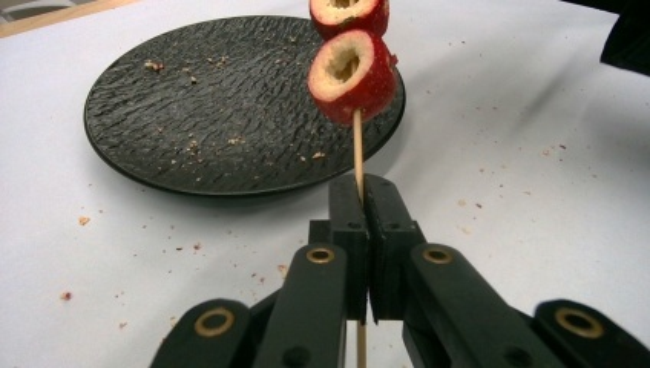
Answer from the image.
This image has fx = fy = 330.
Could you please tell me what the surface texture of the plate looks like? It has a rough, rippled texture resembling slate.
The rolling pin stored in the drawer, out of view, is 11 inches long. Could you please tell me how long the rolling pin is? 11 inches
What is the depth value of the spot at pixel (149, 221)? 17.7 cm
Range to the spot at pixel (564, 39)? 33.2 cm
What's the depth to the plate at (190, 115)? 22.0 cm
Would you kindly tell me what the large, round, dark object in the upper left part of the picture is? It is a black plate.
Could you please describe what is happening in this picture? A black gripper is holding a thin wooden stick with red, hollowed-out pieces that look like fruit threaded on it. Behind them, a dark round plate sits on a white surface. Small crumbs are scattered on the plate and around it.
